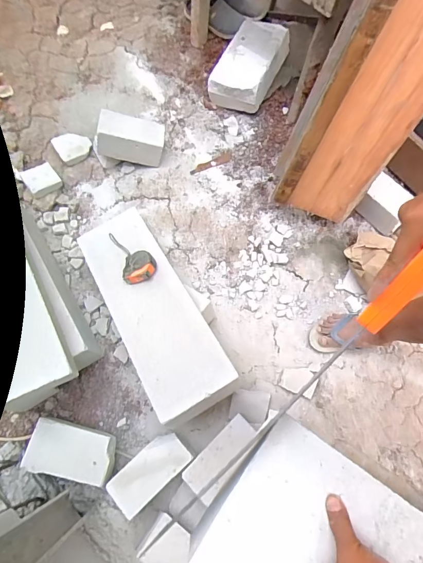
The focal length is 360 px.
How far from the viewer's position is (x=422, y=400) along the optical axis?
107.5 centimetres

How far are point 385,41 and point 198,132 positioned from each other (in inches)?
26.54

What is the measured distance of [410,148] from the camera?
1175 mm

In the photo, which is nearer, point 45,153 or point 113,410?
point 113,410

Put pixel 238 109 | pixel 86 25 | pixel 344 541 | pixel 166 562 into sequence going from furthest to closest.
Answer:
pixel 86 25 > pixel 238 109 > pixel 166 562 > pixel 344 541

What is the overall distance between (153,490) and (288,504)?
0.56m

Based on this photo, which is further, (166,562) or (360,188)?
(360,188)

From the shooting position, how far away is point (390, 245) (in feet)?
3.59

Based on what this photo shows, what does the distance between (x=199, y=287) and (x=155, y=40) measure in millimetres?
1028

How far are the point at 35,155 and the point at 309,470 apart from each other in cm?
132.6

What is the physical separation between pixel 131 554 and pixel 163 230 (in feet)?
2.96

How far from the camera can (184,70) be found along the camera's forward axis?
1.40 meters

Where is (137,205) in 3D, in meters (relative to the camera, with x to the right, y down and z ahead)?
(-0.250, -0.258, 1.212)

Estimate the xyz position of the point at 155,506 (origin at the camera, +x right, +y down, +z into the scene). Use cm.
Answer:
(-14.9, 60.2, 95.6)

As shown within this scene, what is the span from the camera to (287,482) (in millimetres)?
419

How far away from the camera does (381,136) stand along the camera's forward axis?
0.94 meters

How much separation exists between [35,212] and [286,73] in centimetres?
106.9

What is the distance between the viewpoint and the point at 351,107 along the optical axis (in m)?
0.88

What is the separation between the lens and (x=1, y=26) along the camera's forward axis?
1.53 meters

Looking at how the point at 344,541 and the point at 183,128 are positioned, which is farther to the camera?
the point at 183,128

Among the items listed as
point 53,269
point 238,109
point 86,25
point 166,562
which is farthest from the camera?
point 86,25

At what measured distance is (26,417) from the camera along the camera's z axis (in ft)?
3.30

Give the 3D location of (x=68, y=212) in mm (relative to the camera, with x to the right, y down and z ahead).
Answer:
(-496, -240, 1240)
